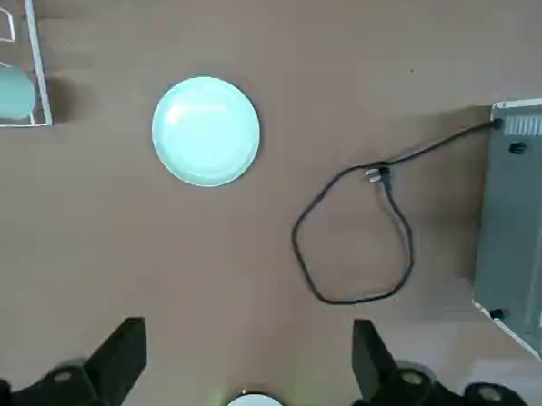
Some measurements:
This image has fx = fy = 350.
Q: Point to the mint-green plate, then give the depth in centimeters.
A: (x=206, y=131), 59.3 cm
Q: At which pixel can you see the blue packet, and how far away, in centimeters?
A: not found
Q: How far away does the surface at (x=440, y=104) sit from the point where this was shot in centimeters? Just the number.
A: 59.3
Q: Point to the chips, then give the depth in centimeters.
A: not in view
